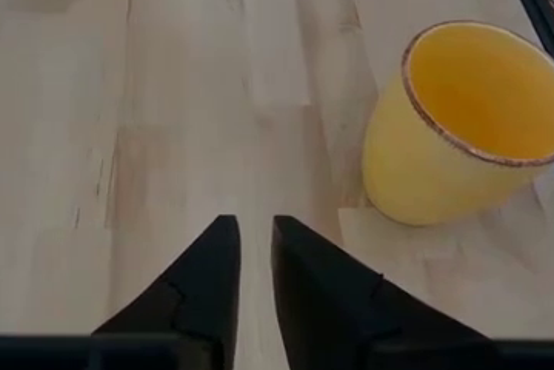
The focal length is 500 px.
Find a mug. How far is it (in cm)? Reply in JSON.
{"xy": [485, 121], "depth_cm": 28.7}
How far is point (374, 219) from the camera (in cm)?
31.5
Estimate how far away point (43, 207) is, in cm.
30.2
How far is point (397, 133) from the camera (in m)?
0.25
